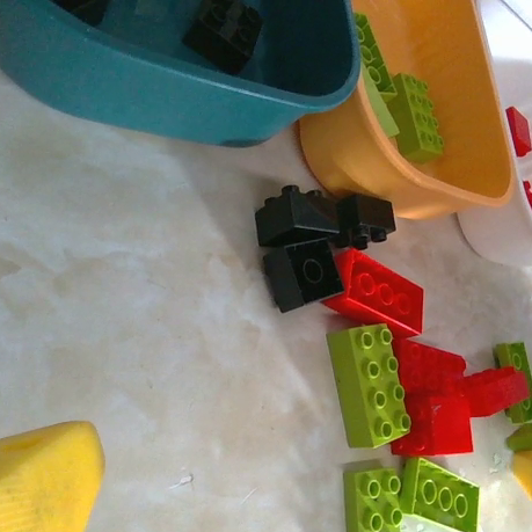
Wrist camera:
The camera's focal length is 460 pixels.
**Should the green brick at pixel (364, 362) go down or up in the frame in order to reach the orange tub at pixel (431, 39)?**
Up

**Ignoring horizontal offset, is the green brick at pixel (364, 362) down or up from the dark teal tub at pixel (125, 72) in the frame?**
Down

**Is the orange tub at pixel (431, 39) at a larger or smaller distance from the camera than the dark teal tub at pixel (125, 72)? Say farther or closer.**
Farther

**In the frame, is the dark teal tub at pixel (125, 72) to the right or to the left of the green brick at pixel (364, 362)?**
Left

**The green brick at pixel (364, 362) is the target. Does the dark teal tub at pixel (125, 72) need to go farther from the camera or closer to it to reach it? Answer with one word.**
Farther

**Which side of the image would the dark teal tub at pixel (125, 72) move toward on its way to the orange tub at pixel (431, 39), the left or the right?**
Right

**Is the green brick at pixel (364, 362) under 2 centimeters across?**
No

